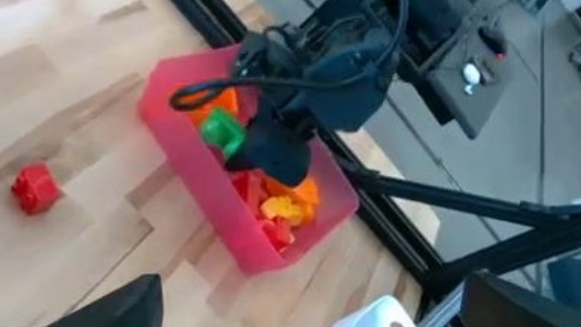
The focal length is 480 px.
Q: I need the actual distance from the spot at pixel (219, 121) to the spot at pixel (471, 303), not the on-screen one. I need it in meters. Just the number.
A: 0.44
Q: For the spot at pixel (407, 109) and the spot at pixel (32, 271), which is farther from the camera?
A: spot at pixel (407, 109)
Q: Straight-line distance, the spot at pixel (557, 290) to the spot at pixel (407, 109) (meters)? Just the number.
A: 1.32
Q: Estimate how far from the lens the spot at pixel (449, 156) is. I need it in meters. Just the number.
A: 3.06
